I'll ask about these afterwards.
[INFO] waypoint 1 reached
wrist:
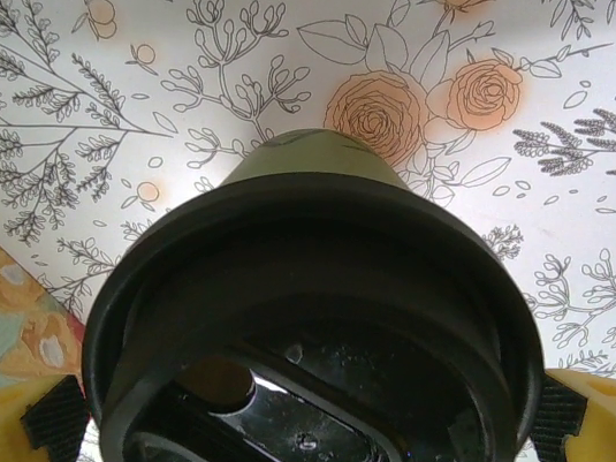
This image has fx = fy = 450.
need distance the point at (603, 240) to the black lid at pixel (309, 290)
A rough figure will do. approximately 18 centimeters
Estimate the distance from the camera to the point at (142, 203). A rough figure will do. approximately 19 centimeters
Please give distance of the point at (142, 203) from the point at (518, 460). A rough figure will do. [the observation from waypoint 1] approximately 24 centimeters
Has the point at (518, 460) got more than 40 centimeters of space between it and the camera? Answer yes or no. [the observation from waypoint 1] no
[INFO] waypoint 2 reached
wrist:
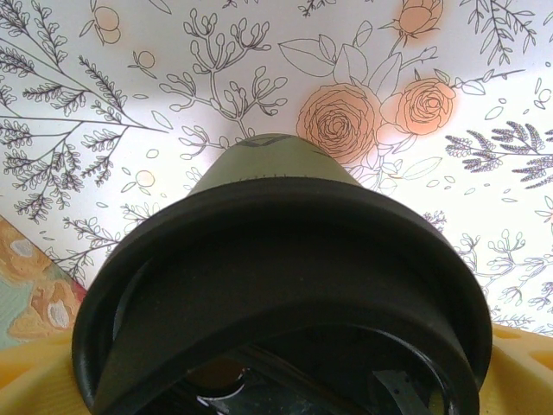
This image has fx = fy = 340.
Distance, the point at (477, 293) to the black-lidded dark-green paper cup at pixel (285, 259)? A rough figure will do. approximately 4 centimeters
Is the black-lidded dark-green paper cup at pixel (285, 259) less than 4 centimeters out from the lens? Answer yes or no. no
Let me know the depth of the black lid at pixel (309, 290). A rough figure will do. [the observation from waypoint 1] approximately 7 centimeters
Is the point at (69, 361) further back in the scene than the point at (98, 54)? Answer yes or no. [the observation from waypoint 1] yes
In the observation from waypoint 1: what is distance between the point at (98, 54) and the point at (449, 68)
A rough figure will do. approximately 13 centimeters
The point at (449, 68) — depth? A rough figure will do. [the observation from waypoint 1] approximately 16 centimeters
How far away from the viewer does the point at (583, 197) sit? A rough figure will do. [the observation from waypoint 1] approximately 18 centimeters
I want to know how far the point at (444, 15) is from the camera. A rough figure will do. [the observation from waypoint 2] approximately 14 centimeters
